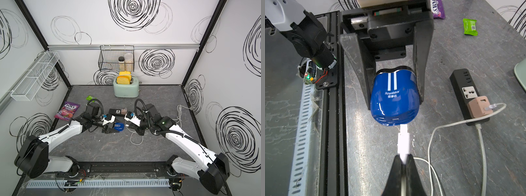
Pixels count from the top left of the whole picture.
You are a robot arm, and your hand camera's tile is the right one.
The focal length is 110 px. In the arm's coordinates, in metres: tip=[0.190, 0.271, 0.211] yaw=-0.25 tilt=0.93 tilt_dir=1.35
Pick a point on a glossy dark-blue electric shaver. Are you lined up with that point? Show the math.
Glossy dark-blue electric shaver: pixel (394, 94)
Going straight down, the gripper lands at: (406, 158)
Offset right in the picture: about -0.010 m
Offset up in the picture: about 0.054 m
Picture right, in the arm's axes = (cos(yaw), sin(yaw)) = (cos(-0.25), sin(-0.25)) = (0.969, -0.247)
Picture up, in the arm's axes = (-sin(yaw), cos(yaw)) = (0.247, 0.969)
Move = offset right * picture right + offset up * picture up = -0.010 * (0.969, -0.247) + 0.054 * (0.247, 0.969) = (0.004, 0.055) m
Target = tip + move = (0.190, 0.271) + (0.004, 0.055) = (0.194, 0.326) m
Length of the move = sqrt(0.004^2 + 0.055^2) = 0.055 m
Lined up (within 0.02 m)? 0.055 >= 0.02, so no
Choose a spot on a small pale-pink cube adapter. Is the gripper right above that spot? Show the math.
Small pale-pink cube adapter: pixel (478, 105)
Going straight down, the gripper lands at: (406, 158)
Offset right in the picture: about 0.166 m
Offset up in the picture: about 0.102 m
Picture right, in the arm's axes = (cos(yaw), sin(yaw)) = (cos(-0.25), sin(-0.25)) = (0.969, -0.247)
Picture up, in the arm's axes = (-sin(yaw), cos(yaw)) = (0.247, 0.969)
Move = offset right * picture right + offset up * picture up = 0.166 * (0.969, -0.247) + 0.102 * (0.247, 0.969) = (0.186, 0.058) m
Target = tip + move = (0.190, 0.271) + (0.186, 0.058) = (0.376, 0.329) m
Length of the move = sqrt(0.186^2 + 0.058^2) = 0.195 m
Lined up (within 0.02 m)? 0.195 >= 0.02, so no
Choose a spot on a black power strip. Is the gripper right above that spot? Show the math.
Black power strip: pixel (465, 91)
Going straight down, the gripper lands at: (406, 158)
Offset right in the picture: about 0.169 m
Offset up in the picture: about 0.159 m
Picture right, in the arm's axes = (cos(yaw), sin(yaw)) = (cos(-0.25), sin(-0.25)) = (0.969, -0.247)
Picture up, in the arm's axes = (-sin(yaw), cos(yaw)) = (0.247, 0.969)
Move = offset right * picture right + offset up * picture up = 0.169 * (0.969, -0.247) + 0.159 * (0.247, 0.969) = (0.203, 0.112) m
Target = tip + move = (0.190, 0.271) + (0.203, 0.112) = (0.393, 0.383) m
Length of the move = sqrt(0.203^2 + 0.112^2) = 0.232 m
Lined up (within 0.02 m)? 0.232 >= 0.02, so no
